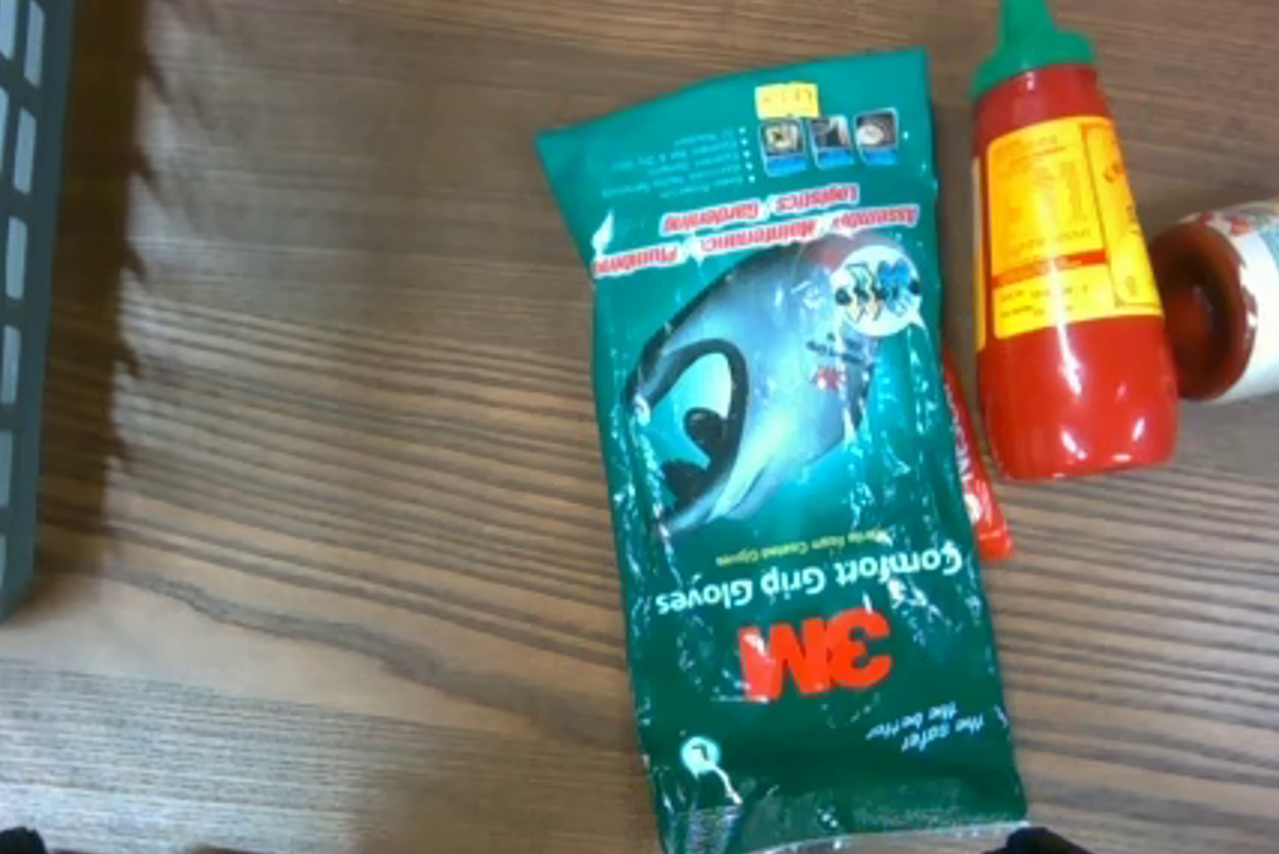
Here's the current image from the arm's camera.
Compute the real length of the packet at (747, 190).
close to 28.3 cm
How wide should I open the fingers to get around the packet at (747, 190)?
I'd estimate 12.5 cm.
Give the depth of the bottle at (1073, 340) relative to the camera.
That's 32.1 cm.
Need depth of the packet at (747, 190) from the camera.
The depth is 33.9 cm.
